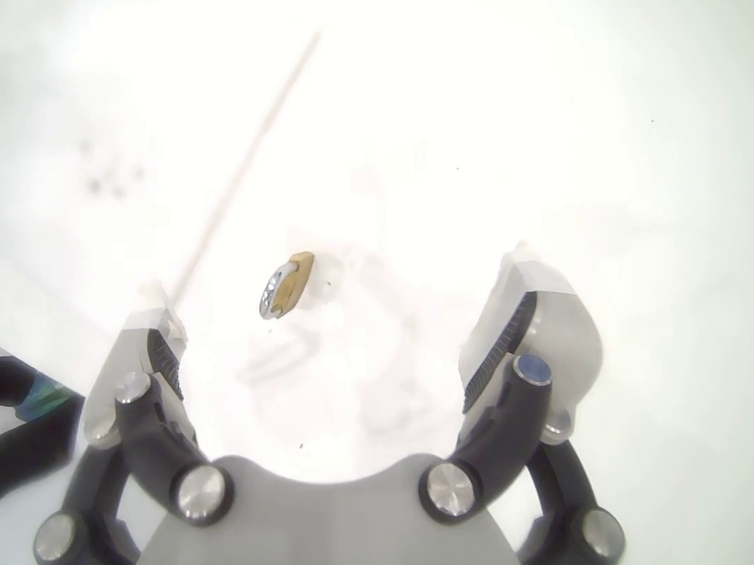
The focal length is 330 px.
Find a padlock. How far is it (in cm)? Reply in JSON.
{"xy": [285, 285], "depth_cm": 22.0}
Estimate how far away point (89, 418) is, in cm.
7.7
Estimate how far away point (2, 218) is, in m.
0.295
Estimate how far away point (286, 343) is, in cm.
25.9
